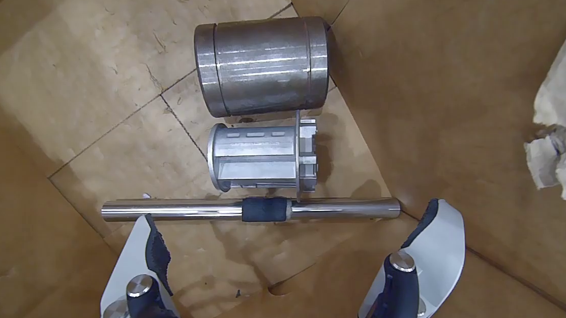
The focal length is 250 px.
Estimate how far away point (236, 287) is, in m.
0.210
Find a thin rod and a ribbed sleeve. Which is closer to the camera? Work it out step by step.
Thin rod: at (184, 211), depth ~ 17.6 cm
Ribbed sleeve: at (257, 160), depth ~ 14.3 cm
Compare the depths: 14.3 < 17.6
Answer: ribbed sleeve
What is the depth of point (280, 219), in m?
0.178
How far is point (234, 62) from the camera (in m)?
0.124
